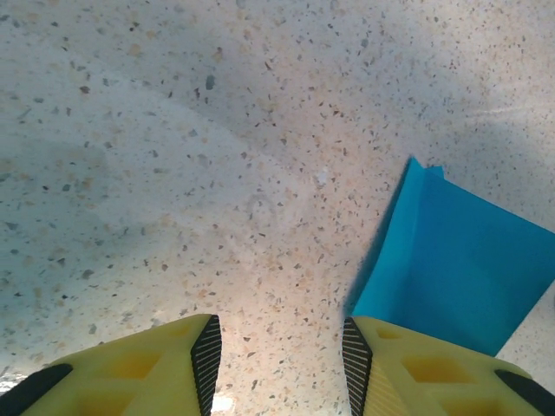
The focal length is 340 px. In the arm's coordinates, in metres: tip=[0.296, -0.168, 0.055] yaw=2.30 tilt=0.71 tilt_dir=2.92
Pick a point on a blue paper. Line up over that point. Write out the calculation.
Blue paper: at (463, 269)
Spot straight below the gripper: (214, 287)
Offset right in the picture: about 0.124 m
Offset up in the picture: about -0.005 m (measured parallel to the ground, though from here the point appears above the landing spot)
Picture right, in the arm's axes = (cos(yaw), sin(yaw)) = (cos(2.30), sin(2.30)) = (-0.666, 0.746)
Picture up, in the arm's axes = (-sin(yaw), cos(yaw)) = (-0.746, -0.666)
Move = offset right * picture right + offset up * picture up = 0.124 * (-0.666, 0.746) + (-0.005) * (-0.746, -0.666) = (-0.079, 0.096) m
New position = tip + move = (0.296, -0.168) + (-0.079, 0.096) = (0.217, -0.072) m
Length of the move = sqrt((-0.079)^2 + 0.096^2) = 0.124 m
Already lined up (within 0.02 m)? 0.124 >= 0.02, so no
